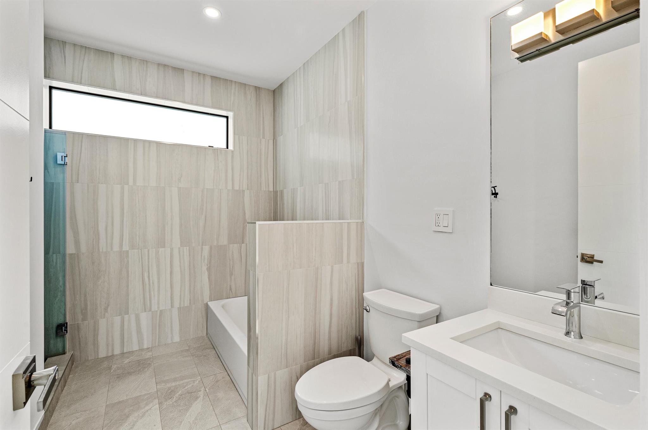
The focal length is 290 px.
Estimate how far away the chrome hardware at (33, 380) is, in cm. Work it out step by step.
Opposite edges: (24, 358), (24, 407)
Real size ~ 9.4 cm
Size in pixels = 407 - 358 = 49 px
Distance from the camera = focal length * real size / size in pixels = 290 * 9.4 / 49 = 55.6 cm
